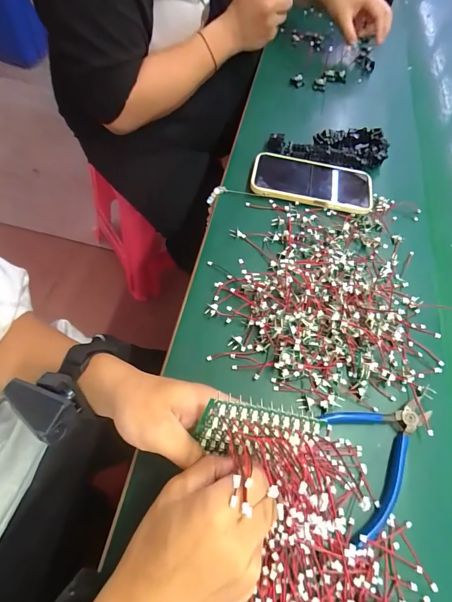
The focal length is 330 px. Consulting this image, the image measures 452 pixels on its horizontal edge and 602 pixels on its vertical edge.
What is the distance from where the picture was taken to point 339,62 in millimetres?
660

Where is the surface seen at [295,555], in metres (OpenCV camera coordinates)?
(0.055, 0.204, 0.267)

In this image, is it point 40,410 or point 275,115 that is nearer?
point 40,410

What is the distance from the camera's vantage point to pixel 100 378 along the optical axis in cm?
27.7

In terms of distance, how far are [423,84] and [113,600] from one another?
908 mm

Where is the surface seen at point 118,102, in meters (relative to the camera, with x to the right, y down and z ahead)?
(-0.168, -0.311, 0.521)

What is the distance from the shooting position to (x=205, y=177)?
25.55 inches

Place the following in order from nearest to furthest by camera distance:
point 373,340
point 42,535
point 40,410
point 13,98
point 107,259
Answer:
point 40,410
point 373,340
point 42,535
point 107,259
point 13,98

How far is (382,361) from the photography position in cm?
35.5

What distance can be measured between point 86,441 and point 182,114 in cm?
60.0

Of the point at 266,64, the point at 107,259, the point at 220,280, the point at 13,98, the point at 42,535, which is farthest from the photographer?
the point at 13,98

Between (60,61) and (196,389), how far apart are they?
22.34 inches

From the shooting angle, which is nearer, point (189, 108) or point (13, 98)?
point (189, 108)

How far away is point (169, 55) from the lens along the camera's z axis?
515 millimetres

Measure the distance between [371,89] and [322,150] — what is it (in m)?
0.278

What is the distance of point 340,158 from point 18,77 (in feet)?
4.887

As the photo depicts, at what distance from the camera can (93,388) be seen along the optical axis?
28.3cm

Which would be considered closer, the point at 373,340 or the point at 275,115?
the point at 373,340

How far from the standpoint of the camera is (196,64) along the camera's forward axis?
21.35 inches

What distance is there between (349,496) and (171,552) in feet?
0.577

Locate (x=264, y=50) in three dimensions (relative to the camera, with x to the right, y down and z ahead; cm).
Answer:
(6.7, -43.3, 57.5)

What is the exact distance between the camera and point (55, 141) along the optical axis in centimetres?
140.9

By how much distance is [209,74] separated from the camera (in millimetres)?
566
